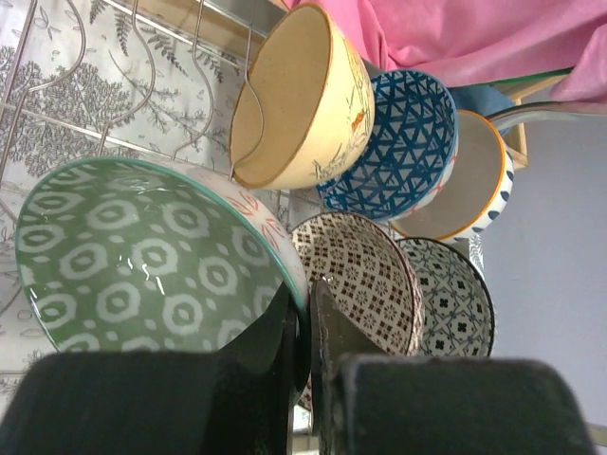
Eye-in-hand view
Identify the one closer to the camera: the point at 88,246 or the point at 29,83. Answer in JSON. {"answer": "point at 88,246"}
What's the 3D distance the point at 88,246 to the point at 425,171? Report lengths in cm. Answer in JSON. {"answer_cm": 19.8}
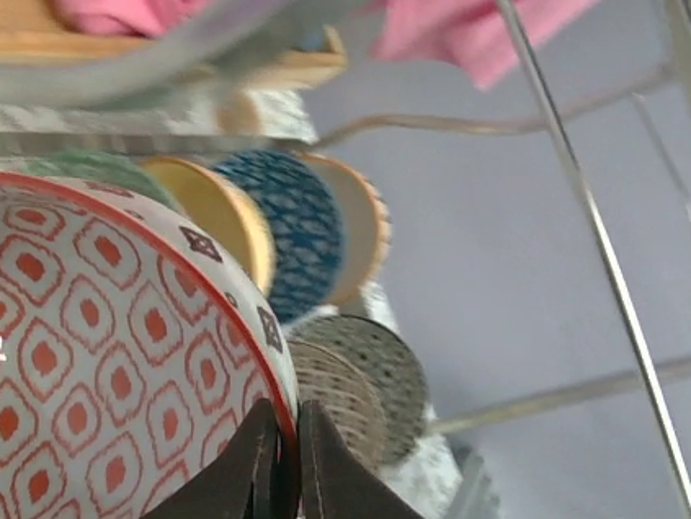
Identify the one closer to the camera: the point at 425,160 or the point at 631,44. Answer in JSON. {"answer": "point at 631,44"}
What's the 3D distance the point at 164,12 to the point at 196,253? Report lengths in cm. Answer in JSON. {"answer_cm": 43.0}
